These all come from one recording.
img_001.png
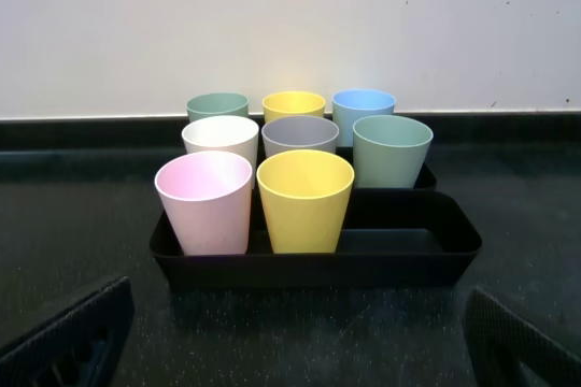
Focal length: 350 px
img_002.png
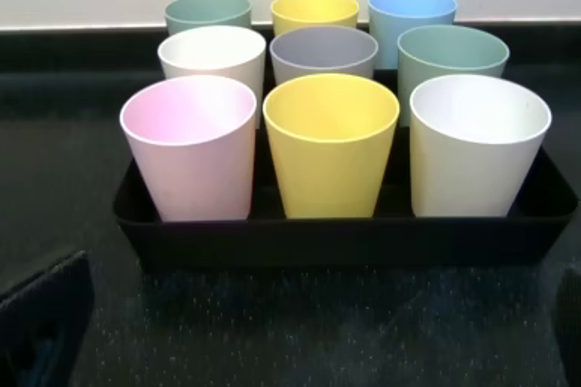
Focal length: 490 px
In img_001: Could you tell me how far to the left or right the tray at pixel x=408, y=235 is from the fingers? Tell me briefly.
11.2 cm right.

